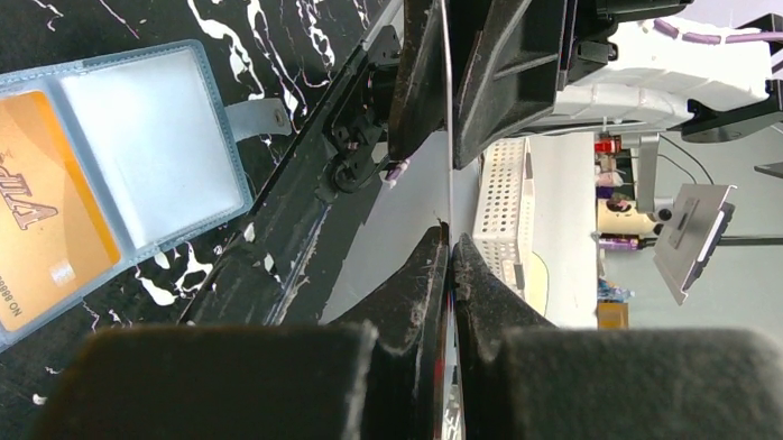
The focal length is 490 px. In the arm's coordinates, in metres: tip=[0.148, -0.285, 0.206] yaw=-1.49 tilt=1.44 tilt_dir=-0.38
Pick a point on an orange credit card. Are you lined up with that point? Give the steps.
Orange credit card: pixel (53, 249)
Going straight down, the gripper lands at: (34, 242)
Offset right in the image ≈ 0.008 m
Offset up in the image ≈ -0.003 m
Image right, in the arm's axes = (cos(yaw), sin(yaw)) = (cos(-1.49), sin(-1.49)) = (0.081, -0.997)
Image up, in the arm's axes = (-sin(yaw), cos(yaw)) = (0.997, 0.081)
Move = offset right × image right + offset up × image up = 0.008 × (0.081, -0.997) + (-0.003) × (0.997, 0.081) = (-0.002, -0.008) m
Goal = tip + move = (0.148, -0.285) + (-0.002, -0.008) = (0.146, -0.293) m
Length of the move = √((-0.002)² + (-0.008)²) = 0.008 m
Lined up (within 0.02 m)? 0.008 < 0.02, so yes
